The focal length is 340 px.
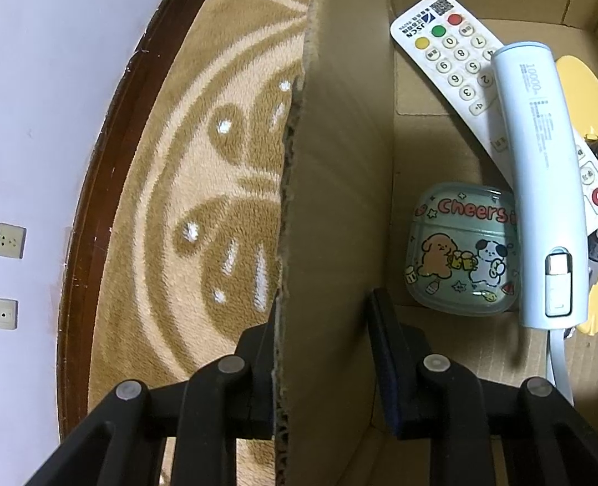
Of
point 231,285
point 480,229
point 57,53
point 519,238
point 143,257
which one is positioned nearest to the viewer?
point 519,238

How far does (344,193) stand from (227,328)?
0.478 feet

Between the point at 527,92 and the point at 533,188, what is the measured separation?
3.7cm

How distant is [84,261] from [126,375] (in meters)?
0.84

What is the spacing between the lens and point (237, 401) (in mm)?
73

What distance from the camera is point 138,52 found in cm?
86.9

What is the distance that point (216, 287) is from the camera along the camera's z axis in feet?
0.71

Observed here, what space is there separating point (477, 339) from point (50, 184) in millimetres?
1027

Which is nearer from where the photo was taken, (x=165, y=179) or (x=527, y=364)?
(x=527, y=364)

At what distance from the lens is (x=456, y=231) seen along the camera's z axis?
0.422 ft

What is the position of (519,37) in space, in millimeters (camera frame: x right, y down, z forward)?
(125, -116, 139)

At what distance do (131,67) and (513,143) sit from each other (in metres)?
1.10

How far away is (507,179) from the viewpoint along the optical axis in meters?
0.12

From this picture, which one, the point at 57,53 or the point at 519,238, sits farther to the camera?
the point at 57,53

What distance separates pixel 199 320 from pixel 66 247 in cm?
90.8

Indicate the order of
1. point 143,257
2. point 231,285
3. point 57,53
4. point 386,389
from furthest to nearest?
point 57,53, point 143,257, point 231,285, point 386,389

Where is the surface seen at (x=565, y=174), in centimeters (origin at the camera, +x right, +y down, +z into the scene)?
(9.1, -2.2, 8.9)

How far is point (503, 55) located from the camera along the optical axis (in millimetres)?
100

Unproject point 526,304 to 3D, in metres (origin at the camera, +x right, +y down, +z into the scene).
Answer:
(0.079, 0.024, 0.100)

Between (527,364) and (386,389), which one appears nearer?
(386,389)

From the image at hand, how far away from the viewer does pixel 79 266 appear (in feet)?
2.93

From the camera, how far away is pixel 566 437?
47 millimetres

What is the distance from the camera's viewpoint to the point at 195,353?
0.715 ft
